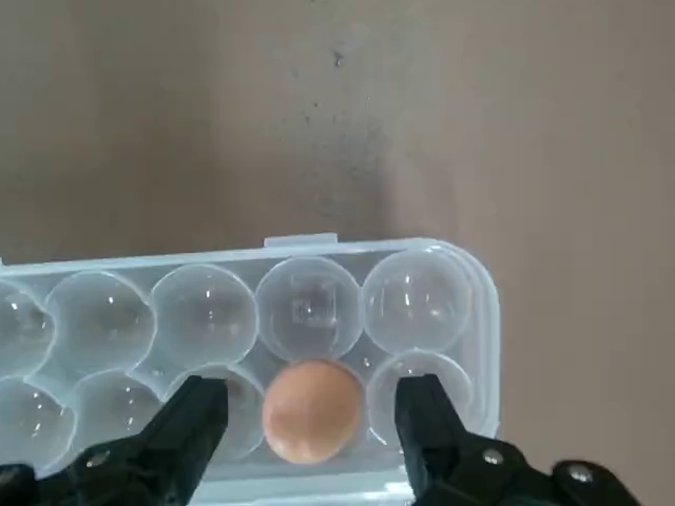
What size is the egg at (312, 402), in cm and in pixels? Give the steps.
True span ≈ 4.2 cm
Edges: (312, 361), (312, 463)
Apparent span = 463 - 361 = 102 px
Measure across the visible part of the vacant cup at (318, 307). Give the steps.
True span ≈ 4.7 cm
Edges: (258, 311), (360, 305)
Apparent span = √((360 - 258)² + (311 - 305)²) = 102 px
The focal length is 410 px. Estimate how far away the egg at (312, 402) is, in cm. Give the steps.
Depth = focal length · true span / apparent span = 410 · 4.2 / 102 = 16.9 cm
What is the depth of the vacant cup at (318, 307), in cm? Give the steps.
Depth = focal length · true span / apparent span = 410 · 4.7 / 102 = 18.9 cm
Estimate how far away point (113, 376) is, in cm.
19.3
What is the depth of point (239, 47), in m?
0.19
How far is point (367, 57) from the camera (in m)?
0.19
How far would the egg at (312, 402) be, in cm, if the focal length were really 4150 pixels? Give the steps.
Depth = focal length · true span / apparent span = 4150 · 4.2 / 102 = 170.9 cm
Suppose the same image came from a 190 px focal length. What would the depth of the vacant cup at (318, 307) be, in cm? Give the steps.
Depth = focal length · true span / apparent span = 190 · 4.7 / 102 = 8.8 cm
